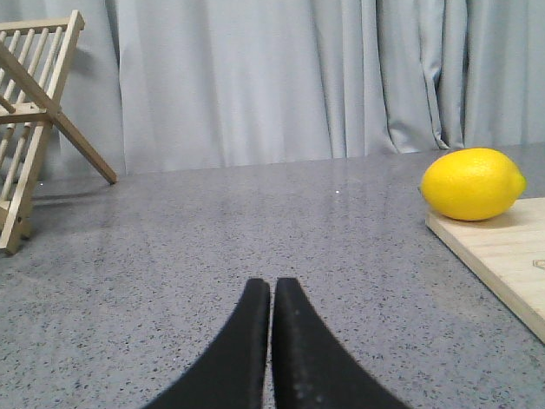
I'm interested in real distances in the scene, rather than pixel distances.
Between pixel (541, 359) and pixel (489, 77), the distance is 609 mm.
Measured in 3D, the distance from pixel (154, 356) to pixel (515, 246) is 289 mm.
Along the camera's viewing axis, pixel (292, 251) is 420 mm out.
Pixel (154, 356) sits 288 mm from the camera.
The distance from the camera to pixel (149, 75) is 726 mm.
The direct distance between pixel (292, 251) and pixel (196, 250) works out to 100 mm.
